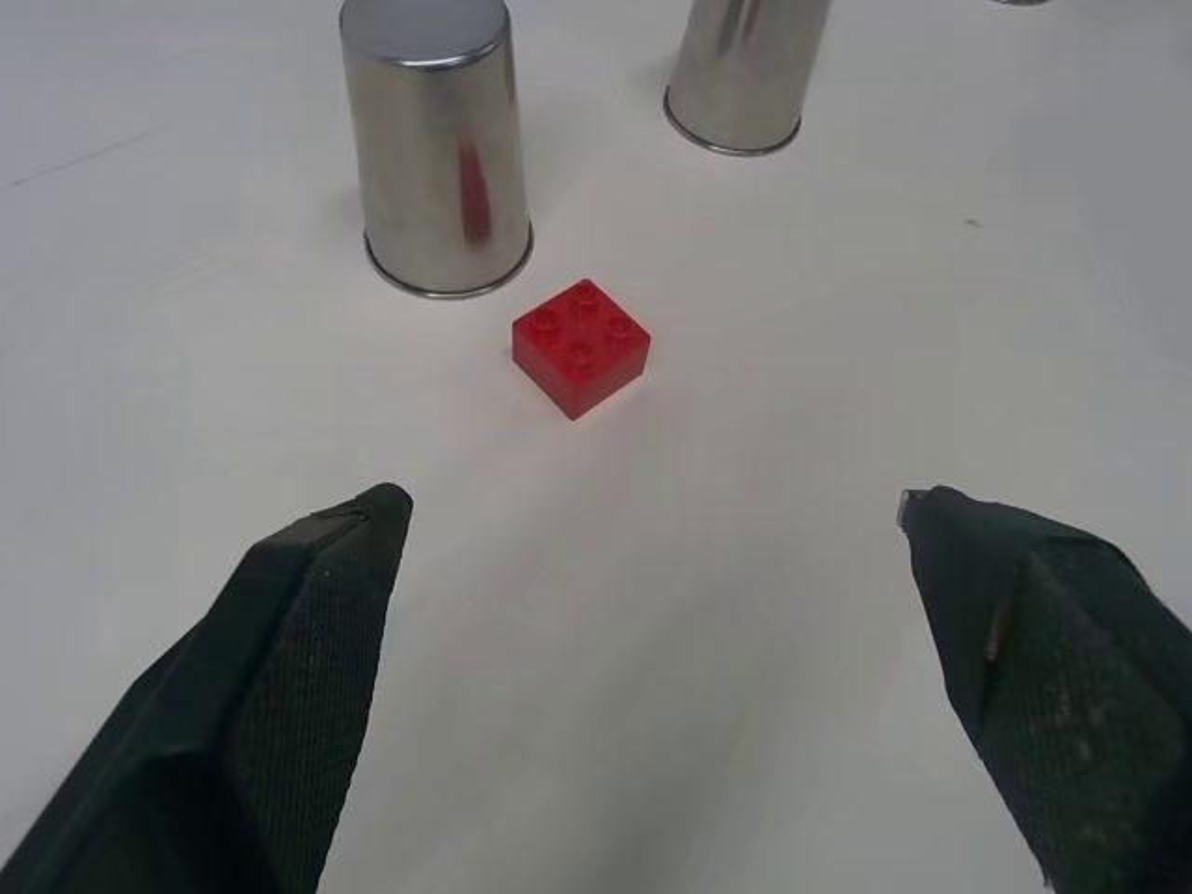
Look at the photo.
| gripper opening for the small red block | 3.6 centimeters |
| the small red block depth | 22.6 centimeters |
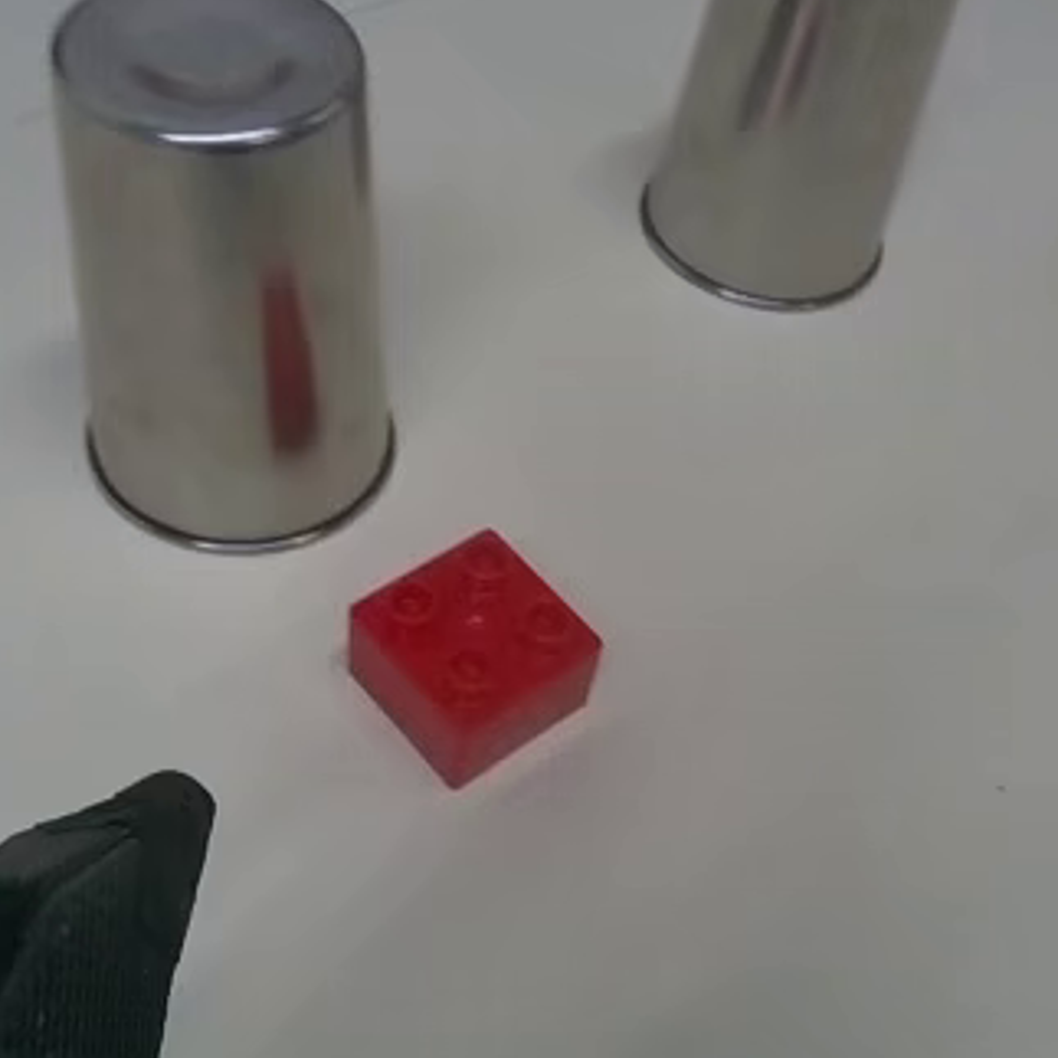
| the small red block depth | 21.7 centimeters |
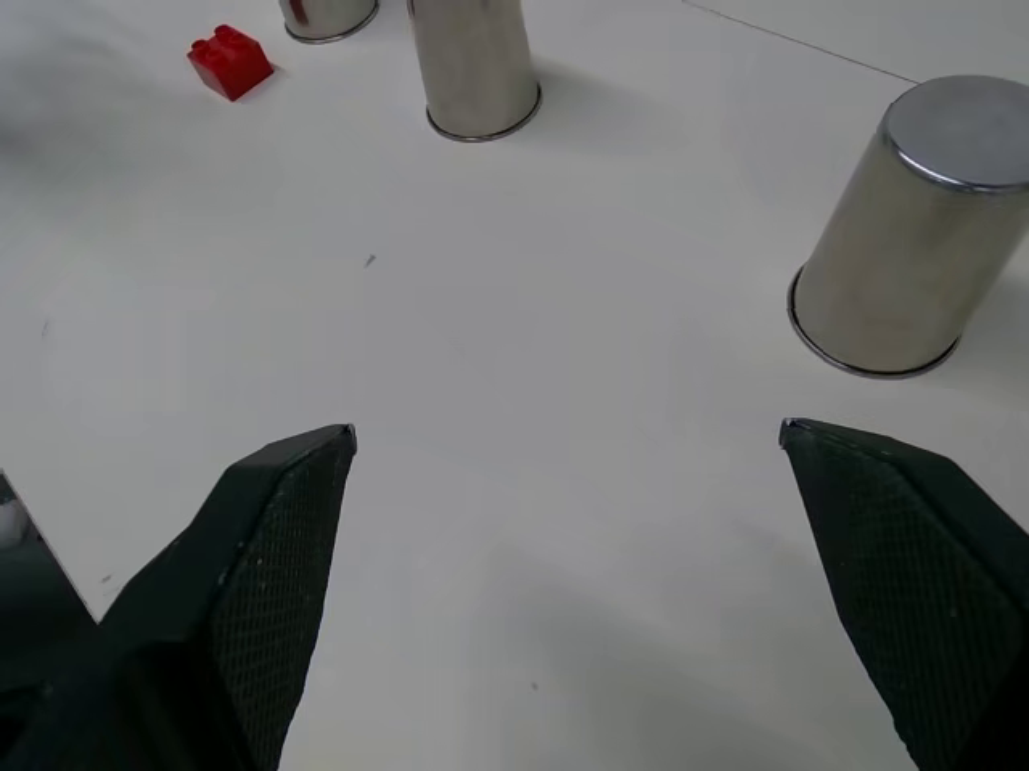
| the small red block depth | 35.1 centimeters |
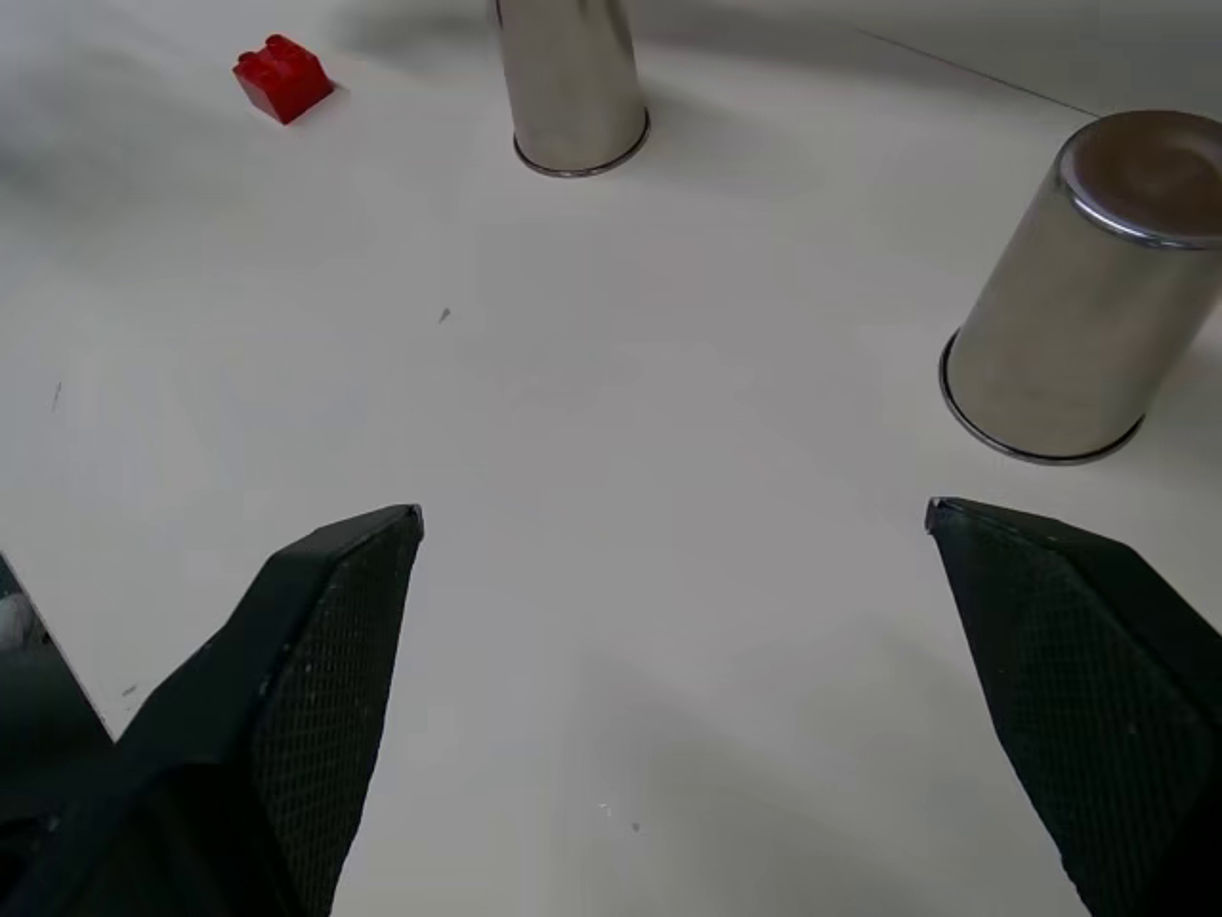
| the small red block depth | 35.3 centimeters |
